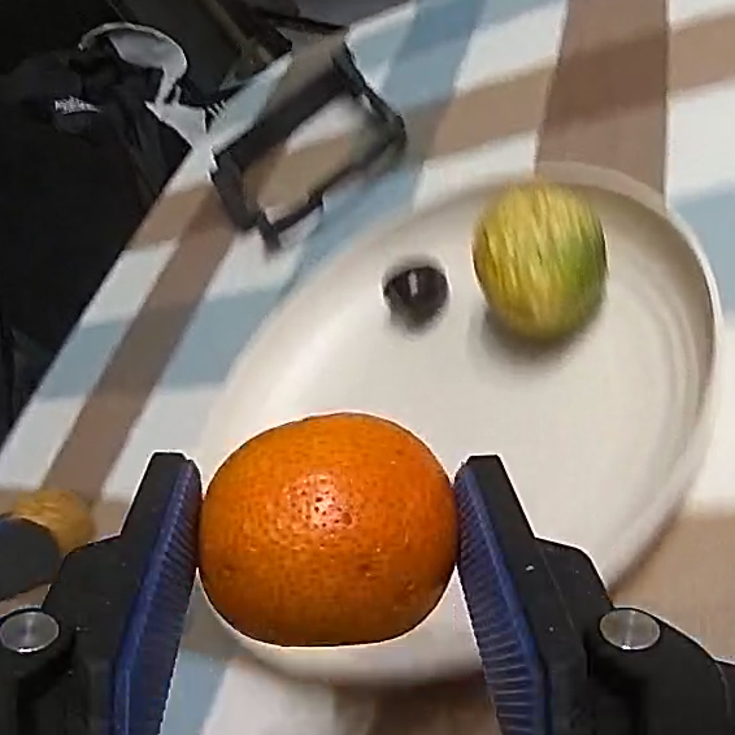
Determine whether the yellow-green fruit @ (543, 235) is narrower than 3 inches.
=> yes
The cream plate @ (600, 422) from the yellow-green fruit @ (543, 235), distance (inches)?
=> 2.4
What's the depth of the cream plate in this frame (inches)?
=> 9.1
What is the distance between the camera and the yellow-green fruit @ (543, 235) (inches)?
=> 9.5
